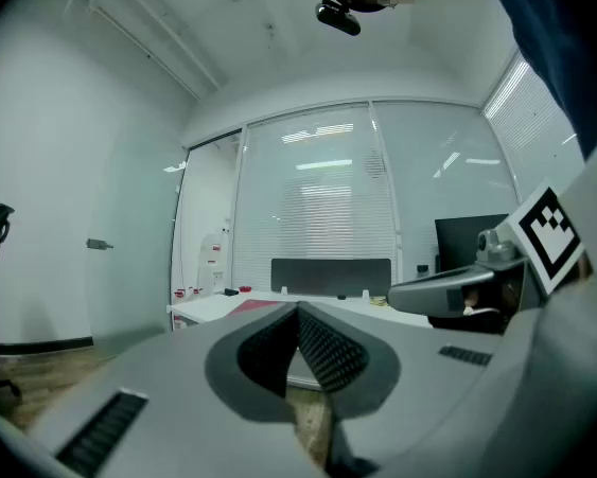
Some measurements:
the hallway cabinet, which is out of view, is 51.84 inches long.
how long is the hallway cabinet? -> 51.84 inches
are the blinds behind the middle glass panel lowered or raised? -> the blinds are lowered.
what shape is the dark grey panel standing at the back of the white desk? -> a wide rectangle
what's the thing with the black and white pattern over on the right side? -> a square marker tag
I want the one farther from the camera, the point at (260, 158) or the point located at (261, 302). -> The point at (260, 158)
